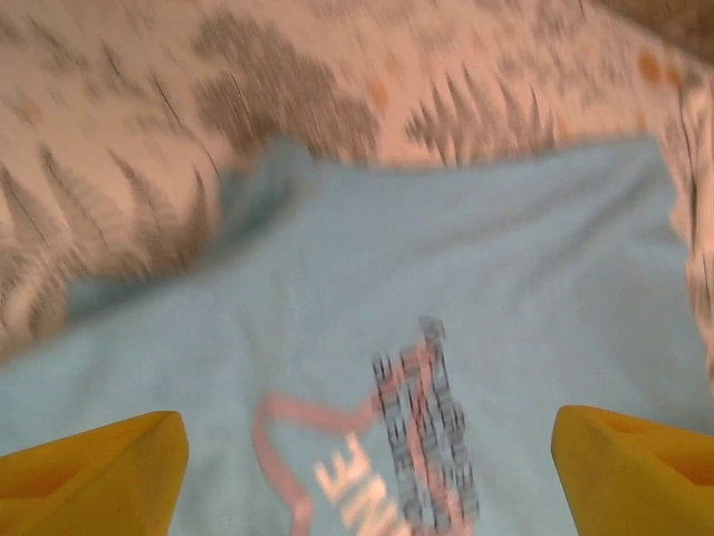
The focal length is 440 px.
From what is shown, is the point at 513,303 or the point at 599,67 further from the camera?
the point at 599,67

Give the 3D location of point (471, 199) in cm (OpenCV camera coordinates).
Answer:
(8.3, -5.2, 32.5)

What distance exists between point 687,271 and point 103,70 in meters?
0.520

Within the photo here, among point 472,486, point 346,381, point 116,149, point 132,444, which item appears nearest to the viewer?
point 132,444

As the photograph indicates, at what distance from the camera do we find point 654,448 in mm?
70

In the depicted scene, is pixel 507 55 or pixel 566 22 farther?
pixel 566 22

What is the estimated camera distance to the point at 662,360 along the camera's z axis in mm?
398

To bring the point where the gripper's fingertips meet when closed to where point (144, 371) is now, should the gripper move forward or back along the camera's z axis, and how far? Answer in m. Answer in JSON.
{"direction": "forward", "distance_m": 0.128}

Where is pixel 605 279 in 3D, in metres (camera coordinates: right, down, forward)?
(0.214, 0.010, 0.378)

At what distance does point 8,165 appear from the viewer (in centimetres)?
20.9

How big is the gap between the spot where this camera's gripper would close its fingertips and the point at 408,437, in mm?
200

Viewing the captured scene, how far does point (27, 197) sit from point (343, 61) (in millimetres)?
203

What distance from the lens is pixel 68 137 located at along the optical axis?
0.724 ft

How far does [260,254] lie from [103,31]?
0.481ft

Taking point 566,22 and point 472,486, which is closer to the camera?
point 472,486

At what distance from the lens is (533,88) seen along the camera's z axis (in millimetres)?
371

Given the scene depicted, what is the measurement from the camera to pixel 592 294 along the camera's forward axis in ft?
1.209

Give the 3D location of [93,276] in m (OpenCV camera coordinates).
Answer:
(-0.135, 0.004, 0.218)

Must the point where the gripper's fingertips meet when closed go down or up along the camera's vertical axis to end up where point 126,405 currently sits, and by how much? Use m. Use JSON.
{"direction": "down", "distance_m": 0.034}

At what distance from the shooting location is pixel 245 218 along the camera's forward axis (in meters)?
0.254

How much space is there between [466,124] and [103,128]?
0.805 ft

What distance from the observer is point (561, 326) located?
1.145ft

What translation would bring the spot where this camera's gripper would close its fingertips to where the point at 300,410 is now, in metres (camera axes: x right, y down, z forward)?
(-0.037, 0.048, 0.159)

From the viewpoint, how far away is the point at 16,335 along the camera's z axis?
20.2cm

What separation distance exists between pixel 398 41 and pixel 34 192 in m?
0.252

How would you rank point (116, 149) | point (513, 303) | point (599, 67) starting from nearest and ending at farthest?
point (116, 149) → point (513, 303) → point (599, 67)

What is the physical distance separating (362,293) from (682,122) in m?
0.427
